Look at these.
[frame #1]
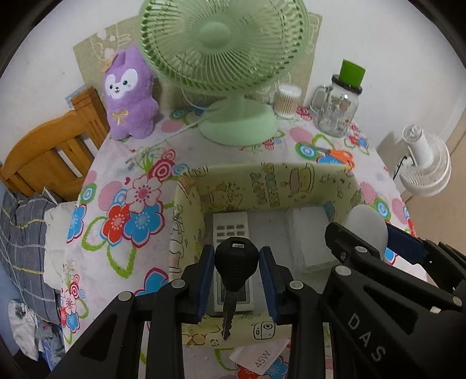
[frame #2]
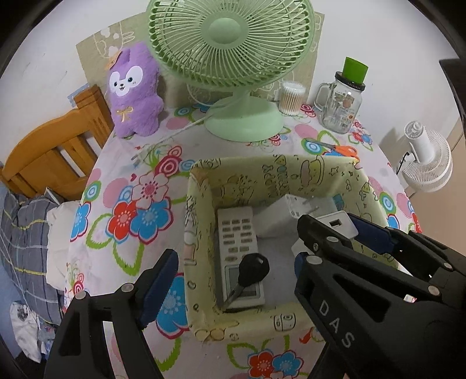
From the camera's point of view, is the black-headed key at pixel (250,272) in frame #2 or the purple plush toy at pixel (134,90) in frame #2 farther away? The purple plush toy.
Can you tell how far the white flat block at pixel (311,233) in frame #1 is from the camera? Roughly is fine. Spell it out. Twenty centimetres.
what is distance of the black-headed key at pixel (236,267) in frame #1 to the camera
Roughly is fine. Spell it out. Twelve centimetres.
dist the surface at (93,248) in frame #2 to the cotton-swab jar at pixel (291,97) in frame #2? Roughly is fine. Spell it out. Forty-nine centimetres.
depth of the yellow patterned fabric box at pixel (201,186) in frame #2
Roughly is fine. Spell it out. Seventeen centimetres.
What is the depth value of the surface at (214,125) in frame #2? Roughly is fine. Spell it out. Thirty-four centimetres.
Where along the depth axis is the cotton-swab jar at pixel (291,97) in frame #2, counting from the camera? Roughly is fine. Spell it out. Thirty-four centimetres.
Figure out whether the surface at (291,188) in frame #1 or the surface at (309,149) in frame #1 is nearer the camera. The surface at (291,188) in frame #1.
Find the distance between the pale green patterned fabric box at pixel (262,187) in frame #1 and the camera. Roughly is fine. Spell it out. Twenty centimetres.
